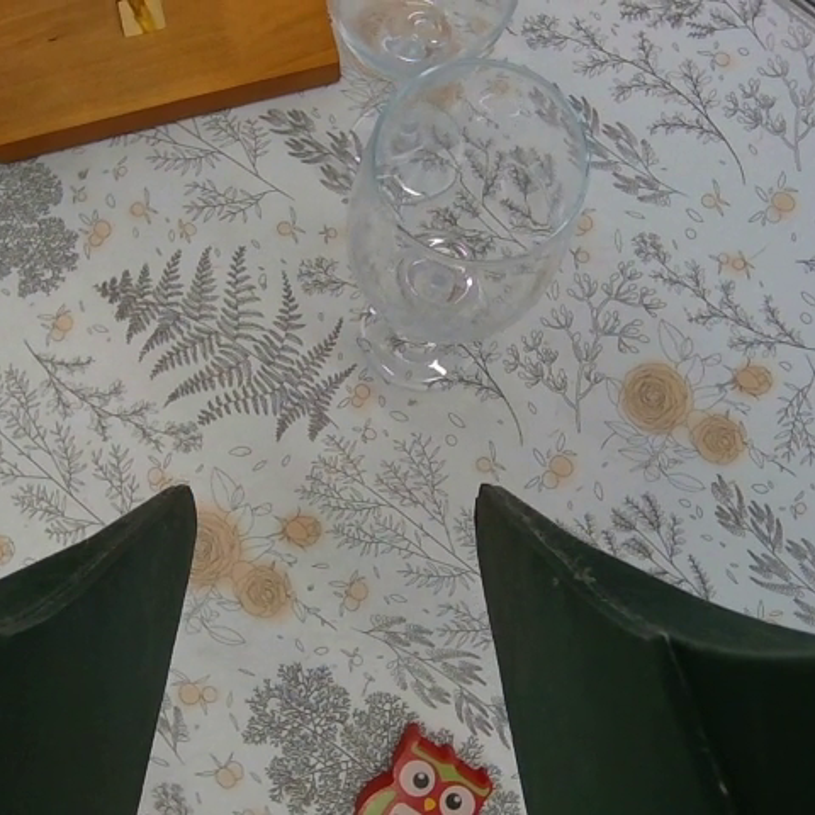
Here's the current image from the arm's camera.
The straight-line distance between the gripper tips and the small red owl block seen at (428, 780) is 250 mm.
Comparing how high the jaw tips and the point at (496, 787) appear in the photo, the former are higher.
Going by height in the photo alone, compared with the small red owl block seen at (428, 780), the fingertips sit higher.
